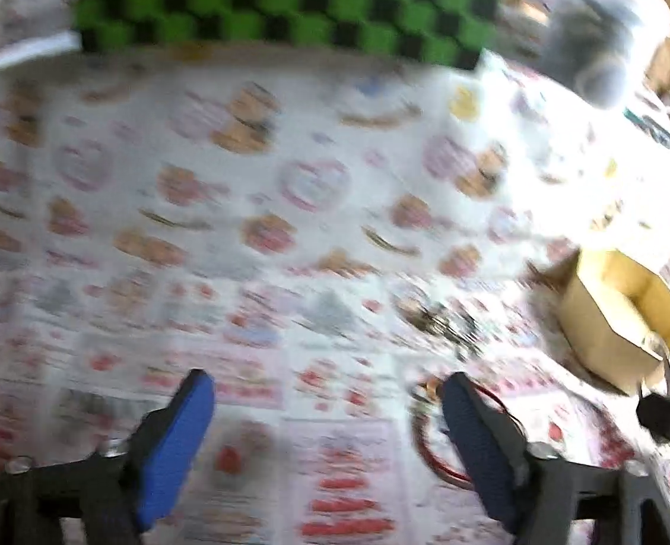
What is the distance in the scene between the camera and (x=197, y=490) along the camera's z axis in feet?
0.406

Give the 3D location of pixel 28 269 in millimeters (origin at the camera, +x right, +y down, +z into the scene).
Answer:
(-216, -3, 190)

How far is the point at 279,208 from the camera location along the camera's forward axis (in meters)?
0.200

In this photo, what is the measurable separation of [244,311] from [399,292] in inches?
3.86

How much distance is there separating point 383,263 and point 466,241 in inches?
2.28

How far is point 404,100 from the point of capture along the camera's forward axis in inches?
6.33

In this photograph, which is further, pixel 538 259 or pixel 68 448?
pixel 538 259

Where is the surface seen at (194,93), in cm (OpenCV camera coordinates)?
(-6.4, -8.4, 14.6)

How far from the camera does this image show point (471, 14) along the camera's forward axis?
0.112 meters

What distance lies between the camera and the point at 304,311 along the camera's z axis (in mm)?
207

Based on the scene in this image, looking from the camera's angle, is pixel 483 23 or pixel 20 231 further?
pixel 20 231

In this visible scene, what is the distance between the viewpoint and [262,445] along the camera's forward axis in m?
0.146

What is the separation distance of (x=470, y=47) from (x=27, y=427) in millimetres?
267

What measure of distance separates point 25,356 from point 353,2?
234 mm

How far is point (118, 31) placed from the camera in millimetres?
101

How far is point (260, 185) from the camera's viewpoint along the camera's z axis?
18.8 cm

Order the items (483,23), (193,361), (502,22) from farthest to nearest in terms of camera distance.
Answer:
1. (502,22)
2. (193,361)
3. (483,23)

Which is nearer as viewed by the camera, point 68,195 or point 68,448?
point 68,448

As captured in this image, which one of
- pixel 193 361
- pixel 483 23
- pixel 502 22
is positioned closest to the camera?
pixel 483 23

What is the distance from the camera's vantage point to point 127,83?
13.5 cm

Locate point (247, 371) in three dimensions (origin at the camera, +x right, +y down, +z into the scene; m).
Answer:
(-0.043, 0.049, 0.172)

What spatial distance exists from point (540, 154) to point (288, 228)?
0.160 metres

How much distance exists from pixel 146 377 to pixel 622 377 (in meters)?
0.293
